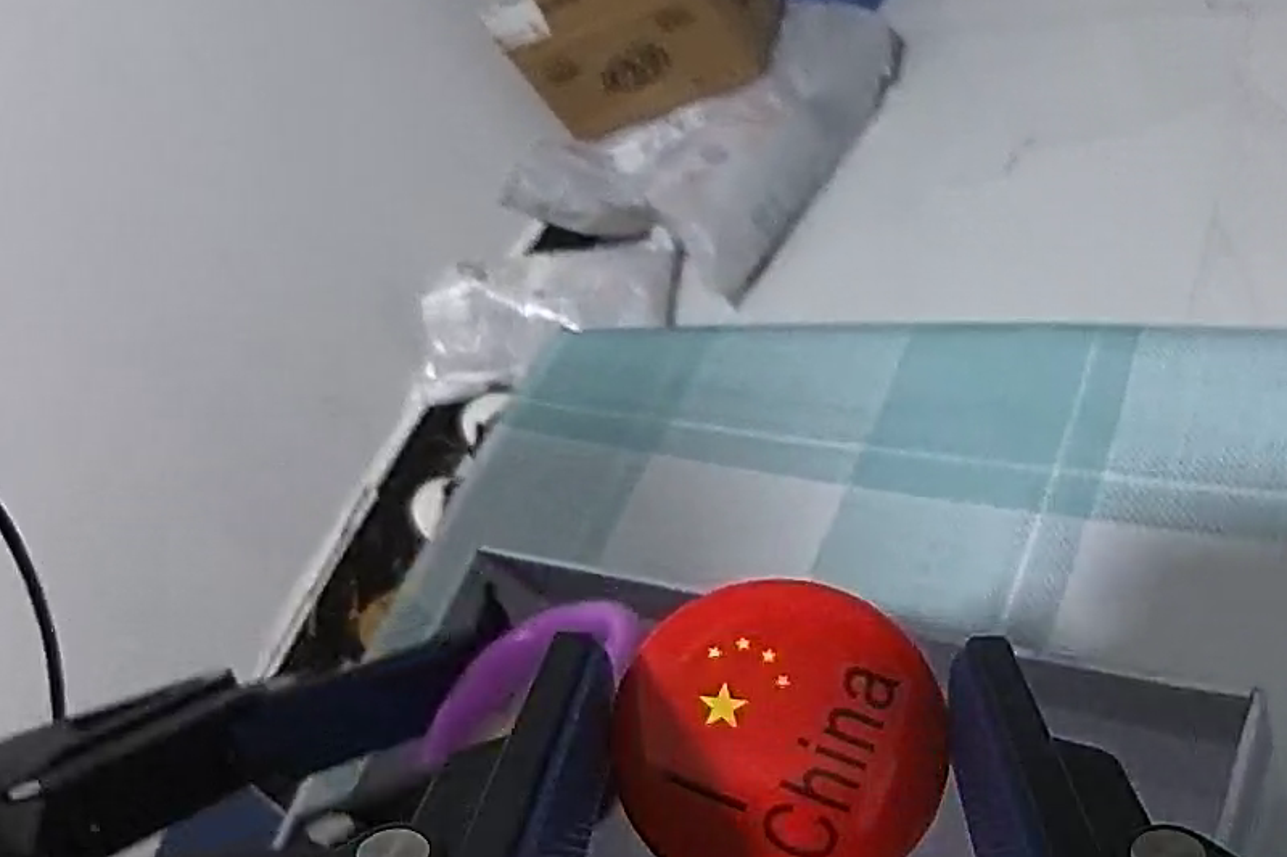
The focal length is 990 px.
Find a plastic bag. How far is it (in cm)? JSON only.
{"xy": [486, 322], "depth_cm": 103.5}
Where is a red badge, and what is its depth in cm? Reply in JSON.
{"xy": [781, 721], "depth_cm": 10.7}
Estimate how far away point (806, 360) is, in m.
0.307
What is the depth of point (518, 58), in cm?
104.5
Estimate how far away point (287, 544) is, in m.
0.978
